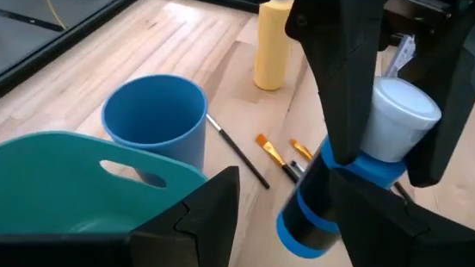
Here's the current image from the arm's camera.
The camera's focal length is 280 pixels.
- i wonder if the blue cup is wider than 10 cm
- No
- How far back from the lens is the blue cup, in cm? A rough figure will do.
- 27 cm
